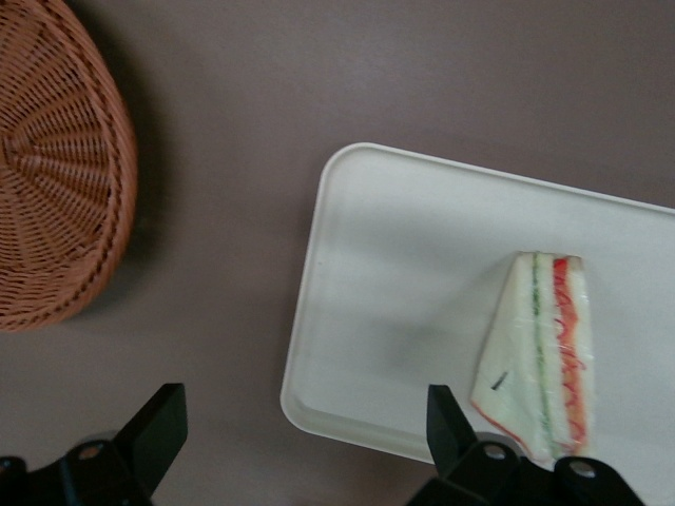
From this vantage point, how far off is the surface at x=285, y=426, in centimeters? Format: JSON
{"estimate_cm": 39.8}
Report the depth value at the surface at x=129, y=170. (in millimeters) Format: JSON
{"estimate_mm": 284}
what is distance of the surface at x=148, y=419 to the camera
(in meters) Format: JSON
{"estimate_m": 0.120}
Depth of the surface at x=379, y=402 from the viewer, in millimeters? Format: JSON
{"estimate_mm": 376}
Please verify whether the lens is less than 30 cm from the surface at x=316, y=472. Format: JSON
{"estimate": false}
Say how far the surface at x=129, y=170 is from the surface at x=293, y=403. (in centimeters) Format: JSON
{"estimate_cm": 24.5}
